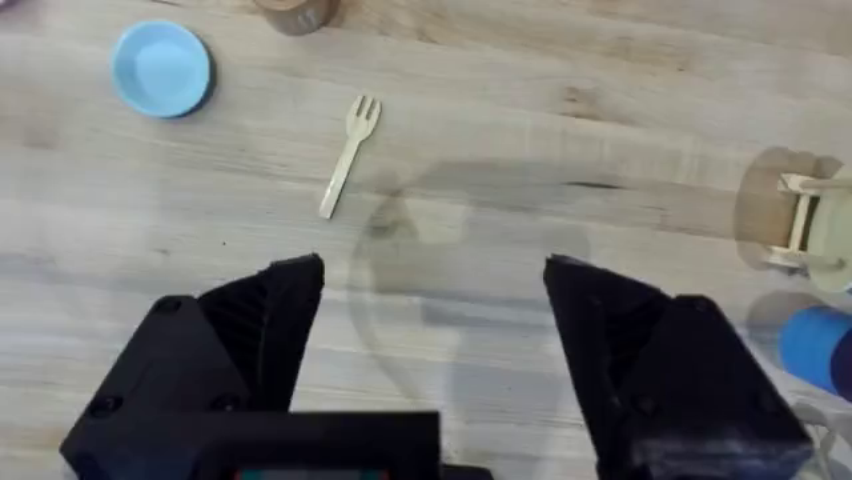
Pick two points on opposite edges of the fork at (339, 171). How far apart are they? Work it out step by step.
Actual size: about 11.5 cm
Opposite edges: (320, 216), (372, 96)
Apparent size = sqrt((372 - 320)^2 + (216 - 96)^2) = 131 px
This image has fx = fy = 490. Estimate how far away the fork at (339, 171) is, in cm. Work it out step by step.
Distance = focal length * actual size / apparent size = 490 * 11.5 / 131 = 43.0 cm
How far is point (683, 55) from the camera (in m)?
0.441
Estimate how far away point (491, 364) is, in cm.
45.4
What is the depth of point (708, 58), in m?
0.443
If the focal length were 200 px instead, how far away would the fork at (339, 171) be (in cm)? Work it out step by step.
Distance = focal length * actual size / apparent size = 200 * 11.5 / 131 = 17.6 cm
